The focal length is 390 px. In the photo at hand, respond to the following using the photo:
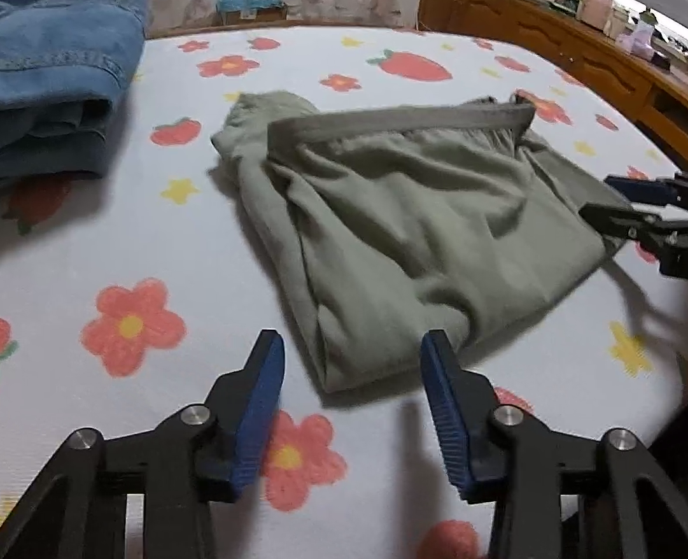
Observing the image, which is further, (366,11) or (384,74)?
(366,11)

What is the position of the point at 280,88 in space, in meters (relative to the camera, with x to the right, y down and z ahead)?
(-0.049, -0.145, 0.273)

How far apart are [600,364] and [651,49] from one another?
5.192 feet

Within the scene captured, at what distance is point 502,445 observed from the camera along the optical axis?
0.237 ft

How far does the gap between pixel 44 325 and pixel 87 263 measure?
0.036 m

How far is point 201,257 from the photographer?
16.3 cm

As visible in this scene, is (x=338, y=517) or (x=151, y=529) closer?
(x=151, y=529)

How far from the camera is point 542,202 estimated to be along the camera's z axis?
196 millimetres

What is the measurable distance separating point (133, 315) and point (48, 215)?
0.301ft

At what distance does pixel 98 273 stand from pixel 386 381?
5.09 inches

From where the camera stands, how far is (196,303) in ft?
0.488

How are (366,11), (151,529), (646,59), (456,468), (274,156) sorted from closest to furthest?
(151,529), (456,468), (274,156), (646,59), (366,11)

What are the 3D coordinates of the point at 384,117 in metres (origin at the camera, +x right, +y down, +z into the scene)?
(0.018, -0.074, 0.170)

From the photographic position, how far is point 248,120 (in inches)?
7.72

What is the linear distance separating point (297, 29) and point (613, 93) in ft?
4.192

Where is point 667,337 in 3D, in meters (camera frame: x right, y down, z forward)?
(0.181, 0.037, 0.164)

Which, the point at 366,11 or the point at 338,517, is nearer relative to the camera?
the point at 338,517

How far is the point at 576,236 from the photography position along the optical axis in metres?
0.187

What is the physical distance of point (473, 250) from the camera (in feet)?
0.501

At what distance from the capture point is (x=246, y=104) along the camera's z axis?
202mm

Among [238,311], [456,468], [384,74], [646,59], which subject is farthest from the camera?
[646,59]

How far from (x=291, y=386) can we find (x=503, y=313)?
86mm

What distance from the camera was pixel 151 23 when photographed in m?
1.456
